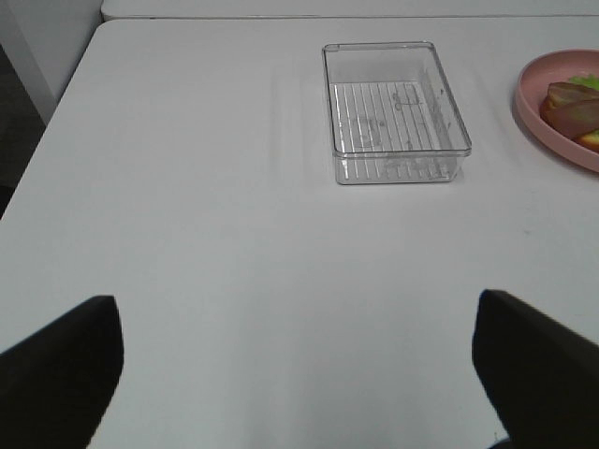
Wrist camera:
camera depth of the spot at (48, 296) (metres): 0.39
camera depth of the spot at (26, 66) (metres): 0.54
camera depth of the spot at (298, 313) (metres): 0.38
